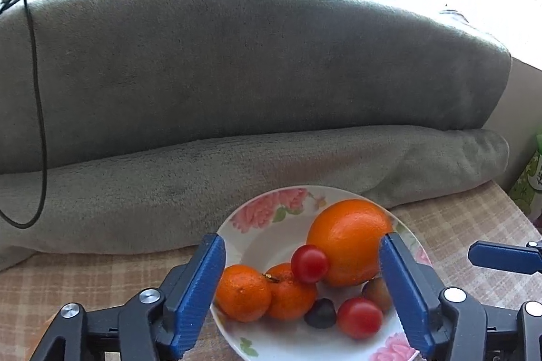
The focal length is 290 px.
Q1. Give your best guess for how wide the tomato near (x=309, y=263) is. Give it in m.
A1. Probably around 0.025 m.

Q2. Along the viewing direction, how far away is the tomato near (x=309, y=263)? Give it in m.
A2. Its depth is about 0.176 m.

